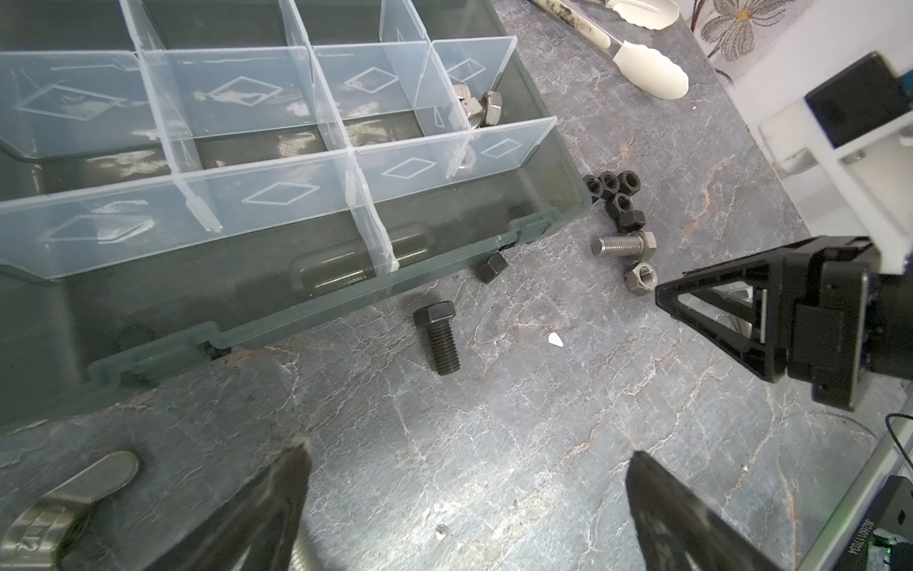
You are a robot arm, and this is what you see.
Pushing the black nut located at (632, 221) to the large black bolt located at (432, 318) moves it, in depth from the camera, closer
Direction to move the gripper sideways, away from the large black bolt: right.
Horizontal move in the image needed to bring the black nut to the large black bolt: left.
In image terms, the vertical direction the large black bolt must move to reach the black nut is up.
